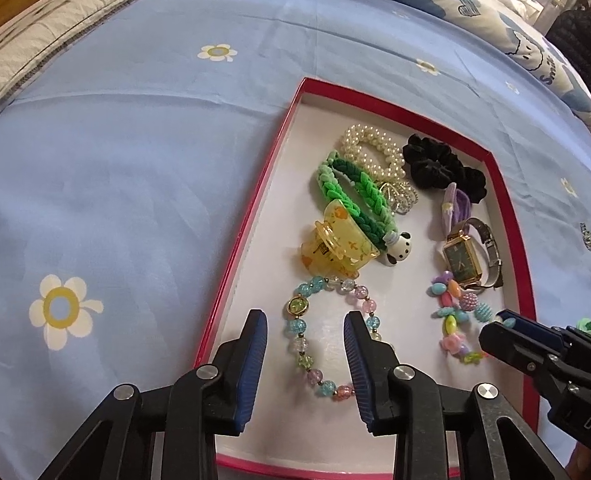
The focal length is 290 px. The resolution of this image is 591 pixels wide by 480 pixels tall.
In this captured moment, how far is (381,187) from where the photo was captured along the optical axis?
0.205m

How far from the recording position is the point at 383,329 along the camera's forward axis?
15.9cm

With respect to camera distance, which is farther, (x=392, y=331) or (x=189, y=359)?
(x=392, y=331)

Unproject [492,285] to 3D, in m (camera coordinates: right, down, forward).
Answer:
(0.152, 0.034, 0.181)

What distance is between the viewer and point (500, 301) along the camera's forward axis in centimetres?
18.4

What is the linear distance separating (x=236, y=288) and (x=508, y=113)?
53.8 cm

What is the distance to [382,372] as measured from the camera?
0.263 feet

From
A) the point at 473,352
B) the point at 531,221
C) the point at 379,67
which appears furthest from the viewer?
the point at 379,67

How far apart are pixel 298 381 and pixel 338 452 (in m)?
0.046

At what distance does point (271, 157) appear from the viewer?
172 mm

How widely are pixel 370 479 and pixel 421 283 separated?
129mm

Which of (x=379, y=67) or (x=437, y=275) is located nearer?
(x=437, y=275)

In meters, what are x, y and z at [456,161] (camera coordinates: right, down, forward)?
(0.150, -0.075, 0.231)

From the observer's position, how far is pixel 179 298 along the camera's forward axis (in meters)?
0.145

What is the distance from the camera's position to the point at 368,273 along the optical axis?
176 millimetres

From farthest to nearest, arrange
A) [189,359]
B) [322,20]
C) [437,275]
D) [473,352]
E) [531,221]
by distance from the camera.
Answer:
[322,20] → [531,221] → [437,275] → [473,352] → [189,359]

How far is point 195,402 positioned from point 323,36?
1.453 ft

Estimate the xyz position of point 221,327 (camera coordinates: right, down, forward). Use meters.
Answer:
(-0.038, 0.045, 0.139)

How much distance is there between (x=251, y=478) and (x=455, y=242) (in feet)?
0.640

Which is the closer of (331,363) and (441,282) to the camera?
(331,363)

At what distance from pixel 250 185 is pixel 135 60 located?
0.810ft

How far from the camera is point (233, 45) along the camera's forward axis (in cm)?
28.9

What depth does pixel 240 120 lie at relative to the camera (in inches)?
8.83
